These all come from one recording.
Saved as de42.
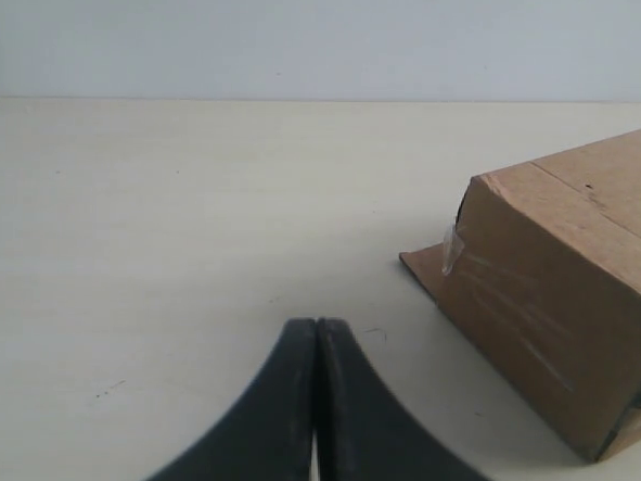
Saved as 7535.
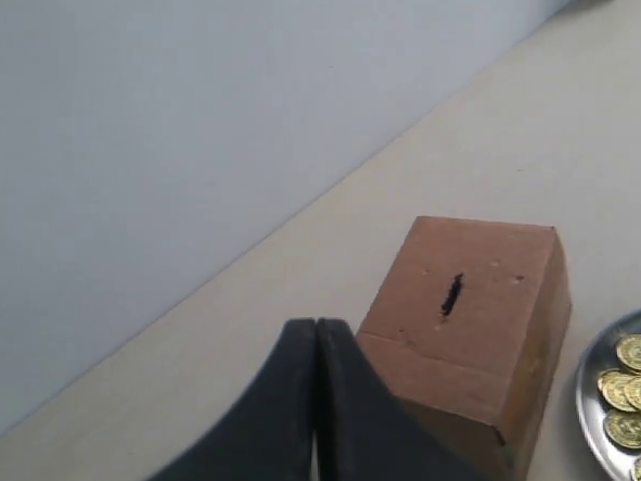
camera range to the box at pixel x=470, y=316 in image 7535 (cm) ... 43.8
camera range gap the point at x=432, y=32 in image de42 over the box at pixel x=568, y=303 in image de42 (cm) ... 34.7
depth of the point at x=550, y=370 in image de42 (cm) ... 30.0
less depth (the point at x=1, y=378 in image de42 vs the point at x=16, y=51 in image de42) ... point at x=1, y=378 in image de42
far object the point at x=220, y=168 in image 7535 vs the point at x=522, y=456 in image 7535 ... point at x=220, y=168 in image 7535
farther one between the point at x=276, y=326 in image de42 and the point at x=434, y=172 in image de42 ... point at x=434, y=172 in image de42
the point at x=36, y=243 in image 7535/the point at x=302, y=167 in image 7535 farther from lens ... point at x=302, y=167 in image 7535
